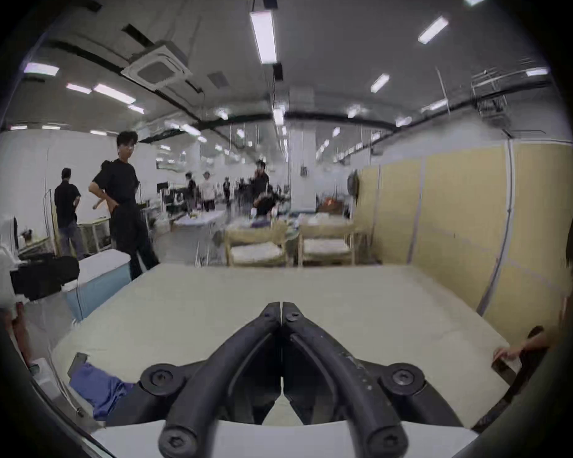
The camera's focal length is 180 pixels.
how far the spot at pixel column 220, row 84 from the spot at pixel column 148, row 264
Report lengths in cm.
About 703 cm
Need depth of the spot at pixel column 148, row 264 from the camera. Report lengths in cm.
About 138 cm
how about the spot at pixel column 279, row 183, is it farther than 300 cm from the camera
Answer yes or no.
Yes
Depth reading at the spot at pixel column 145, row 262, in cm?
About 136 cm
From this vantage point, how far off is the spot at pixel column 220, row 84, in cm?
About 492 cm
